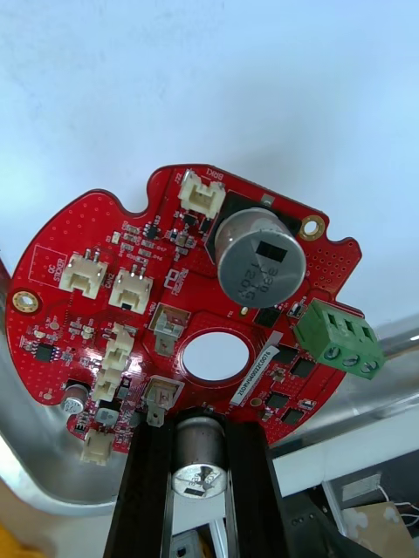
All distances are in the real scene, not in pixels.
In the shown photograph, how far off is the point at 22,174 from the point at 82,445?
0.411 ft

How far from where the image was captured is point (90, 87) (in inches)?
4.26

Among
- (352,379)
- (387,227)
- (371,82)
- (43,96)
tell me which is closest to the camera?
(43,96)

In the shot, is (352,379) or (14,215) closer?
(14,215)

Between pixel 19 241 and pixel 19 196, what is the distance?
0.02m

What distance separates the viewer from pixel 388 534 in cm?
172.8

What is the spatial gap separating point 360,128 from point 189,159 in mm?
69

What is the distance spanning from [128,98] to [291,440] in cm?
16.6

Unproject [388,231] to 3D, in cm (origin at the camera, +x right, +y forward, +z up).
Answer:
(8.8, 15.9, 1.8)

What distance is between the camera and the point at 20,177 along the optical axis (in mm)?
115

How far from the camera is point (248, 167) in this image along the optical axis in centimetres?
13.1

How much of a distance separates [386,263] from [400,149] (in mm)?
54

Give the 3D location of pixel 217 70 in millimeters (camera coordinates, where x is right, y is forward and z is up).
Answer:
(6, 114, 67)

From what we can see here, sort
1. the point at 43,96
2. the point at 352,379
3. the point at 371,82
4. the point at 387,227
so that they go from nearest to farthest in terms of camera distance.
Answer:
the point at 43,96 → the point at 371,82 → the point at 387,227 → the point at 352,379

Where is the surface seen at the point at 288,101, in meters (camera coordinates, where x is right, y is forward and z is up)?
(0.032, 0.124, 0.061)

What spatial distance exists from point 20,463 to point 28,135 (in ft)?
0.41

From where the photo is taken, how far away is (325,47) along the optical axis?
118 millimetres

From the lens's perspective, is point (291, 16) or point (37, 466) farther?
point (37, 466)

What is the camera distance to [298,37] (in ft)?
0.38

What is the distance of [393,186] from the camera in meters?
0.15

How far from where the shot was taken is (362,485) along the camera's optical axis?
1.72 meters

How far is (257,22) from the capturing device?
0.11 metres

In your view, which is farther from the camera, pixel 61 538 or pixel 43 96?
pixel 61 538
